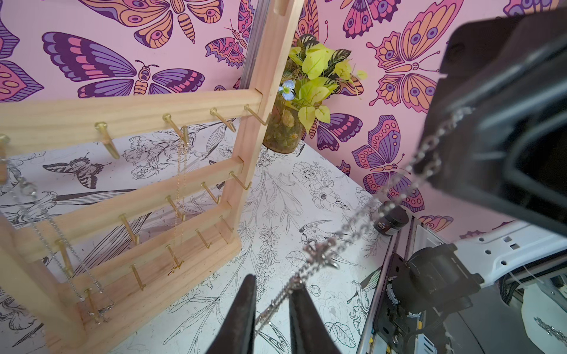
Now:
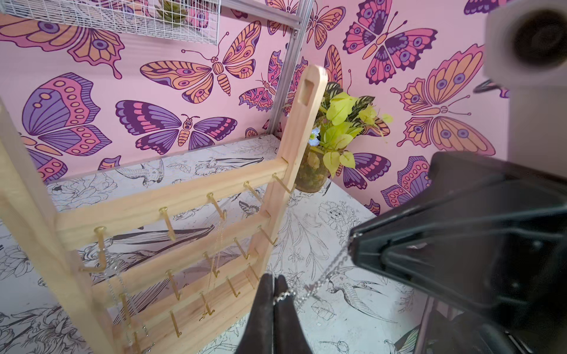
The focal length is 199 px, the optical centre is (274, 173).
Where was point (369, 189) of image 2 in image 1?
[341, 151]
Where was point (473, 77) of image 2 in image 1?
[445, 31]
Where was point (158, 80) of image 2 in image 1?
[100, 9]
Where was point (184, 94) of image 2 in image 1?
[137, 33]
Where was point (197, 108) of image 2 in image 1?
[155, 54]
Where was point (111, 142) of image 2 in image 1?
[42, 87]
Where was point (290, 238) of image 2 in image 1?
[264, 196]
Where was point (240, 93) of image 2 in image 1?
[206, 41]
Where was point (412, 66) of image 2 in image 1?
[389, 18]
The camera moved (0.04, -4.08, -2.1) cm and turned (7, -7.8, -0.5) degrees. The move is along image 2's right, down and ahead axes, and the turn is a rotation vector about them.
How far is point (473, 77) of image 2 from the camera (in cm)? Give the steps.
In image 1: (445, 31)
Lens distortion: small, but non-square pixels can throw off triangulation
Depth ~ 44.6 cm
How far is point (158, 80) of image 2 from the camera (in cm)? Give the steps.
In image 1: (100, 9)
Lens distortion: small, but non-square pixels can throw off triangulation
Depth ~ 51.2 cm
